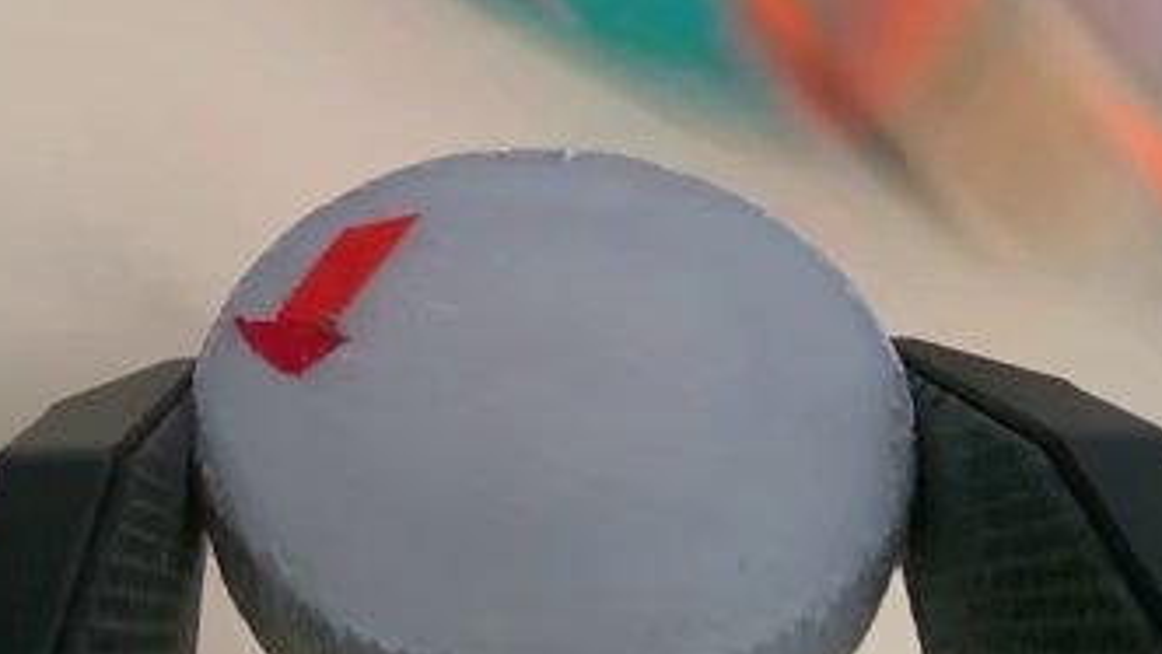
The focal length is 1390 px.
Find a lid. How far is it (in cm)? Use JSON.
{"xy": [554, 449], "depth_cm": 8.9}
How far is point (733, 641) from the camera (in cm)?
7.9
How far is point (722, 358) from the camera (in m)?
0.096
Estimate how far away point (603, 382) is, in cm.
9.4
